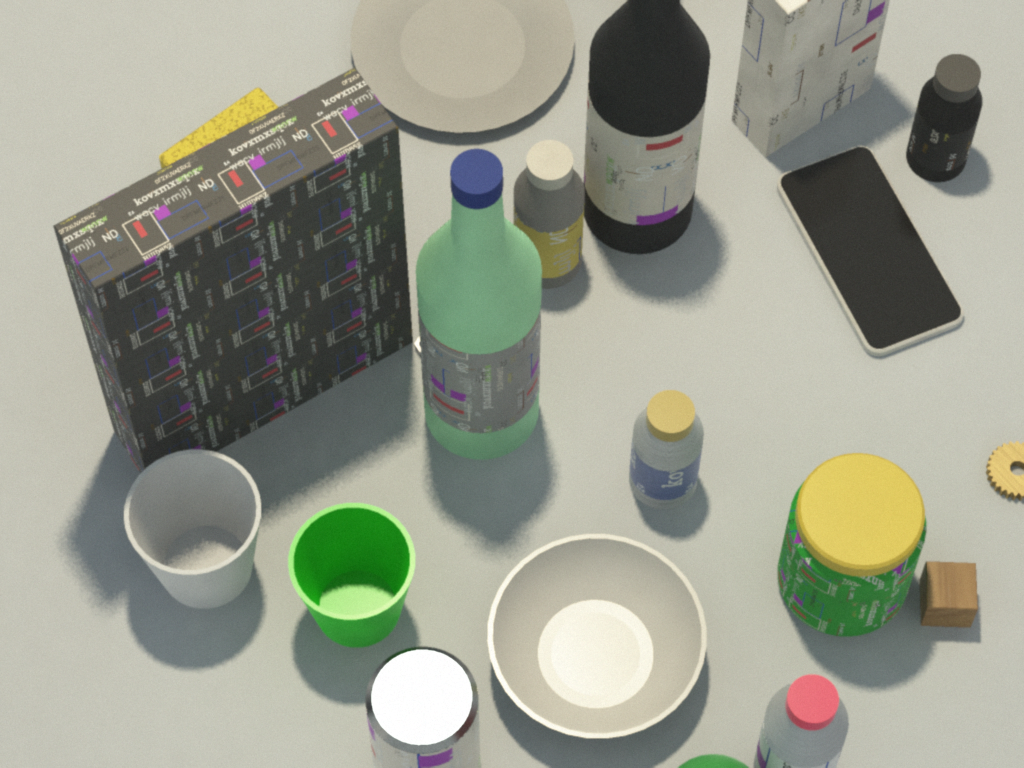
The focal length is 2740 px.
The estimated depth of the can seen at column 423, row 711 from the camera is 1.59 meters.
The range from the camera to the block seen at column 948, row 594 is 1.72 meters.
Measured point to point, the can seen at column 423, row 711 and the block seen at column 948, row 594 are 0.36 meters apart.
The distance of the bottle seen at column 945, row 120 from the surface at column 810, row 677 is about 0.43 meters.
The depth of the surface at column 810, row 677 is 1.60 meters.
The distance separating the surface at column 408, row 157 and the surface at column 435, row 614 is roughly 0.34 meters.
Comparing the surface at column 408, row 157 with the surface at column 794, row 694, the object at greater depth is the surface at column 408, row 157.
From where the picture was taken, the bottle seen at column 945, row 120 is about 1.82 meters away.
